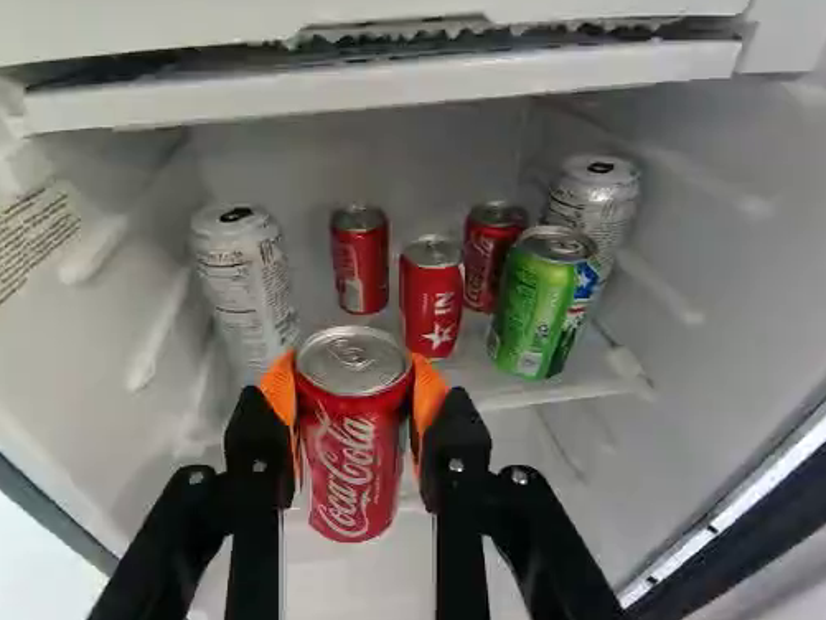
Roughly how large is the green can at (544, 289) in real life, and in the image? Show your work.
Actual size ≈ 12.6 cm
Endpoints: (511, 373), (569, 228)
Size in pixels = √((569 − 511)² + (373 − 228)²) = 156 px
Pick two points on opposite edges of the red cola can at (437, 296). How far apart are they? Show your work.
Actual size ≈ 5.0 cm
Endpoints: (399, 296), (460, 296)
Size in pixels = 460 − 399 = 61 px
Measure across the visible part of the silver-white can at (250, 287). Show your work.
Actual size ≈ 5.8 cm
Endpoints: (208, 298), (288, 279)
Size in pixels = √((288 − 208)² + (298 − 279)²) = 82 px
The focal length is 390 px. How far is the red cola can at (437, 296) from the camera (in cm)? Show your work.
Distance from the camera = focal length × actual size ÷ size in pixels = 390 × 5.0 ÷ 61 = 32.0 cm
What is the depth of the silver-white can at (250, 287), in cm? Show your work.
Distance from the camera = focal length × actual size ÷ size in pixels = 390 × 5.8 ÷ 82 = 27.6 cm
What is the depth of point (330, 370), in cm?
14.8
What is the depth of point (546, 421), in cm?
50.1
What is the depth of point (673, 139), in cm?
27.7
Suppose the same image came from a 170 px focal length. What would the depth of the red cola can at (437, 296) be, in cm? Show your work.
Distance from the camera = focal length × actual size ÷ size in pixels = 170 × 5.0 ÷ 61 = 13.9 cm
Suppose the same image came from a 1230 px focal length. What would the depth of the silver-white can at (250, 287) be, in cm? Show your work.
Distance from the camera = focal length × actual size ÷ size in pixels = 1230 × 5.8 ÷ 82 = 87.0 cm
